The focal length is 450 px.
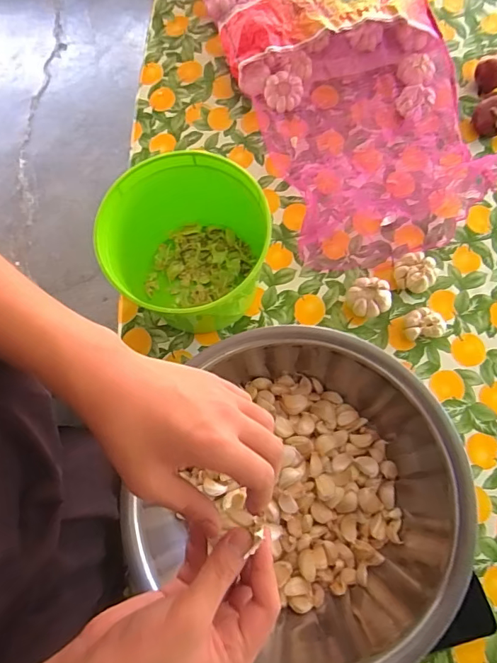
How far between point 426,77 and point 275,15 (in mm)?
270

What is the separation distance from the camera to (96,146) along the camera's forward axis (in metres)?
1.63

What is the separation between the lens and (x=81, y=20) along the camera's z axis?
68.15 inches

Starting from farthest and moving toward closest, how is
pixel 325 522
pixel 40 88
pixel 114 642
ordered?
pixel 40 88 → pixel 325 522 → pixel 114 642

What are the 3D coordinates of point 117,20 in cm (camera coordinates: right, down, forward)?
(-50.2, -119.6, 173.3)

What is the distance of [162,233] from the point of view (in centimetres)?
67.9

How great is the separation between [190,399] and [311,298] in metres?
0.41

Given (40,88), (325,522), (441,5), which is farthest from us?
(40,88)

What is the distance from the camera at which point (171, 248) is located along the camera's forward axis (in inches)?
27.19

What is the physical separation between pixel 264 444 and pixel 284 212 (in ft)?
1.57

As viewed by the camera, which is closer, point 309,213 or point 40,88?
point 309,213

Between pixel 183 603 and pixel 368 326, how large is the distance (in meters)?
0.47

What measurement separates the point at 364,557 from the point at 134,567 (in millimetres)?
273

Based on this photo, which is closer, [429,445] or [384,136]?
[429,445]

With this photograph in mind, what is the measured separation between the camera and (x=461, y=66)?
2.589ft

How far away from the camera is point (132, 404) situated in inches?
11.55

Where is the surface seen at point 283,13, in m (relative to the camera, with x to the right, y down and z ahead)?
(0.058, -0.524, 0.743)

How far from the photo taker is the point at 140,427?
11.54 inches

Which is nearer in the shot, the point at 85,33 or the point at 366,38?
the point at 366,38

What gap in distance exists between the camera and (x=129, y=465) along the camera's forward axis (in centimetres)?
29.9

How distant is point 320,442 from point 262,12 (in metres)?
0.69

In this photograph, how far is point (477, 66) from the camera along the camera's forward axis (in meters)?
0.76

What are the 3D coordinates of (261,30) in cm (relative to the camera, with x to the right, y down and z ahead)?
(2.1, -49.0, 73.4)
